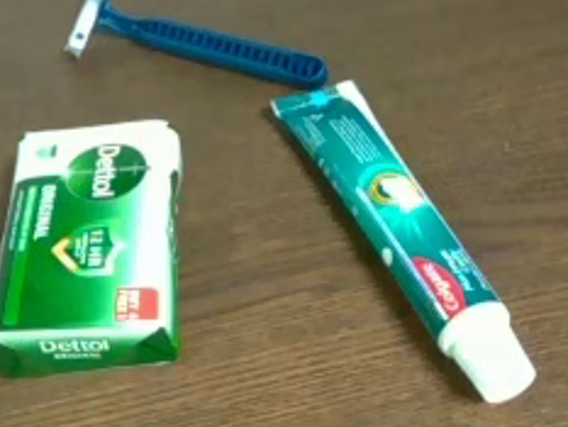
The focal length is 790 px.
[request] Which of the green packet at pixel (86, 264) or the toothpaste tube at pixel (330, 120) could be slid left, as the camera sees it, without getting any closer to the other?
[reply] the green packet
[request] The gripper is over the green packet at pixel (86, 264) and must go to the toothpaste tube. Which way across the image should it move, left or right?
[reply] right
